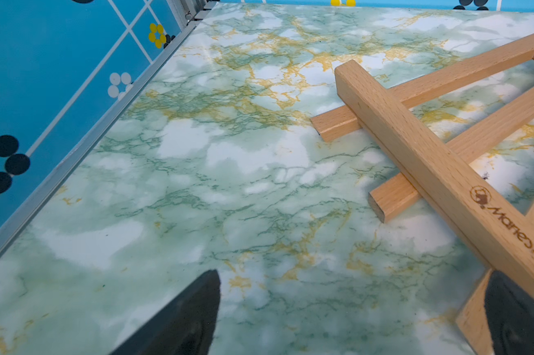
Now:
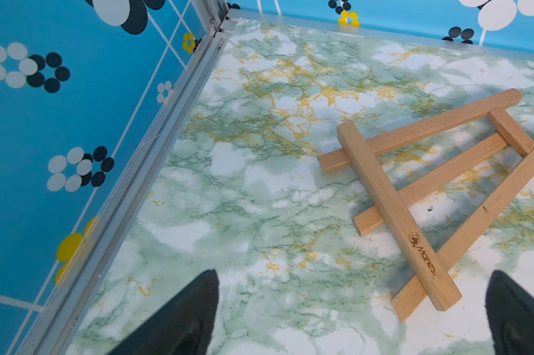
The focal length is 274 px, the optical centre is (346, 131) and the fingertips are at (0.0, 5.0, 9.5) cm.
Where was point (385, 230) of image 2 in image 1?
[423, 211]
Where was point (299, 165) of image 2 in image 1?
[285, 137]
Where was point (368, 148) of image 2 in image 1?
[384, 90]
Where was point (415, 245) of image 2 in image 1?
[484, 206]
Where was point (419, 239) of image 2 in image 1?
[489, 197]
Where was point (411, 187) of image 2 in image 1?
[452, 144]
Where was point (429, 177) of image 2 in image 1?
[475, 131]
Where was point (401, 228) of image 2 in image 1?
[455, 183]
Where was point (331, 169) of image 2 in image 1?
[331, 133]
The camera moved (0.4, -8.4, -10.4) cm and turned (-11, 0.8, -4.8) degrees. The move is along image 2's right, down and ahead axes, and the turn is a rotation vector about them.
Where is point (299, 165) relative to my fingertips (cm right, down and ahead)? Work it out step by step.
Same point in image 1: (285, 137)
Lens distortion: small
Without the rotation = (285, 137) rotated by (11, -0.8, 4.8) degrees = (282, 78)
Parallax in y = 78 − 165 = -87 px
Pixels from centre = 78 − 131 = -53 px
Depth = (focal length × move down − pixels from centre × move ahead) ÷ parallax = (274 × (-8.4) − (-53) × (-10.4)) ÷ (-87) = (-2301.6 − 551.2) ÷ (-87) = -2852.8 ÷ (-87) = 32.8 cm
Right of the camera ≈ -5.6 cm
Down from the camera ≈ 3.8 cm
From the fingertips = (right, down, depth) − fingertips = (-5.6, 3.8, 32.8) − (0.0, 5.0, 9.5) = (-5.6, -1.2, 23.3) cm
Would closing now pinch that exact spot? no
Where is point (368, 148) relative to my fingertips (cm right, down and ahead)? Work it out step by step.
Same point in image 1: (384, 90)
Lens distortion: small
Without the rotation = (384, 90) rotated by (11, -0.8, 4.8) degrees = (388, 38)
Parallax in y = 38 − 148 = -110 px
Pixels from centre = 38 − 131 = -93 px
Depth = (focal length × move down − pixels from centre × move ahead) ÷ parallax = (274 × (-8.4) − (-93) × (-10.4)) ÷ (-110) = (-2301.6 − 967.2) ÷ (-110) = -3268.8 ÷ (-110) = 29.7 cm
Right of the camera = (x − centre x) × depth ÷ focal length = (368 − 346) × 29.7 ÷ 274 = 2.4 cm
Down from the camera = (y − centre y) × depth ÷ focal length = (148 − 131) × 29.7 ÷ 274 = 1.8 cm
From the fingertips = (right, down, depth) − fingertips = (2.4, 1.8, 29.7) − (0.0, 5.0, 9.5) = (2.4, -3.2, 20.2) cm
Would closing now pinch that exact spot? no
